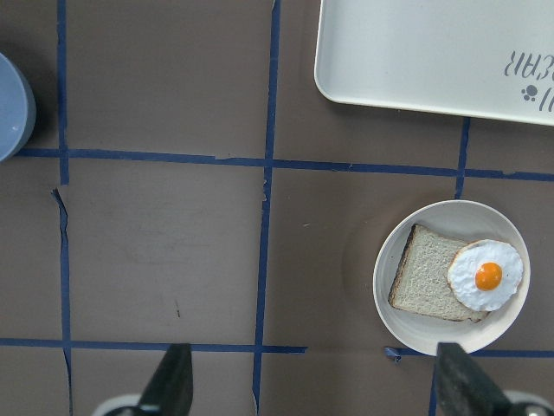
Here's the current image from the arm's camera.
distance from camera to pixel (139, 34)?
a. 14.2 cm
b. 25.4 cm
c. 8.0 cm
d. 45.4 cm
d. 45.4 cm
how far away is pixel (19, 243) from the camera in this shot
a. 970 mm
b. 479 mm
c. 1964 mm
b. 479 mm
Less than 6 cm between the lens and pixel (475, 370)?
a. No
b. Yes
a. No
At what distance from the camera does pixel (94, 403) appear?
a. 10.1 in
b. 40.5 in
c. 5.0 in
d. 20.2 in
d. 20.2 in
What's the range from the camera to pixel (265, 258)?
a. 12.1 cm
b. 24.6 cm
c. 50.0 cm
c. 50.0 cm
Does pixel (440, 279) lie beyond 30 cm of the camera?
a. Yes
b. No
a. Yes
